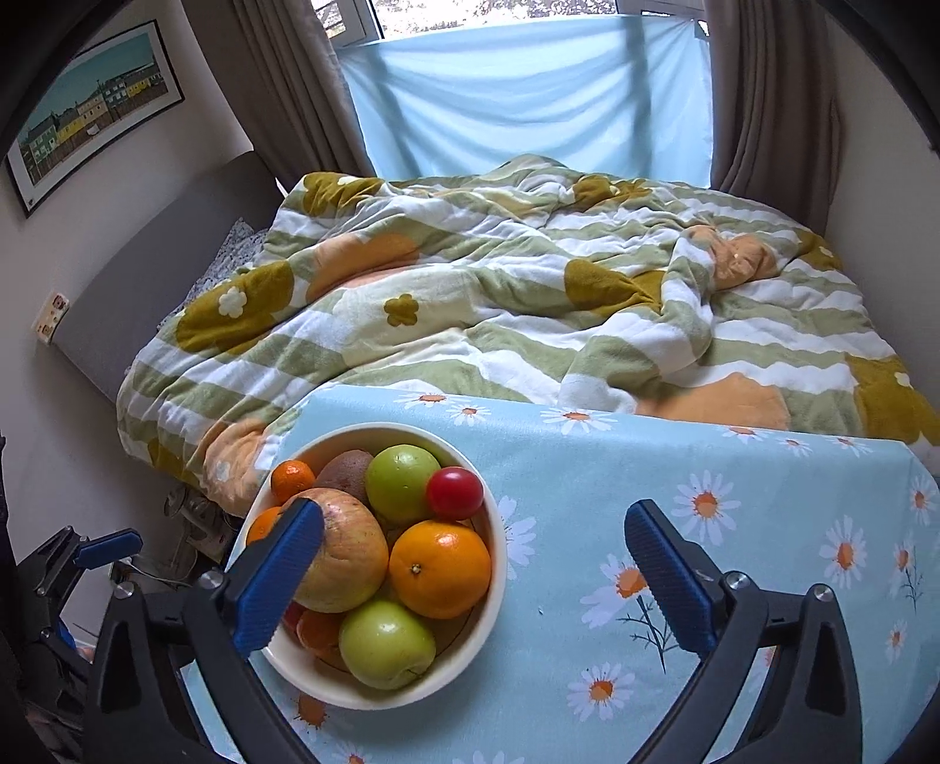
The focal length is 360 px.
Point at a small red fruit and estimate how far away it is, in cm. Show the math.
Location: (455, 492)
Edge pixels: (426, 493), (483, 493)
Size in pixels = 483 - 426 = 57 px
Real size: about 3.3 cm
Depth = focal length * real size / size in pixels = 360 * 3.3 / 57 = 20.8 cm
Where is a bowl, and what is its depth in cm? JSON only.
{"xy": [462, 637], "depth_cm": 17.4}
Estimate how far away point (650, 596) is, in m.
0.181
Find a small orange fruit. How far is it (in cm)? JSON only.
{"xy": [439, 563], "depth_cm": 17.1}
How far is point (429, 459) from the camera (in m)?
0.221
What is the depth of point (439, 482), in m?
0.200
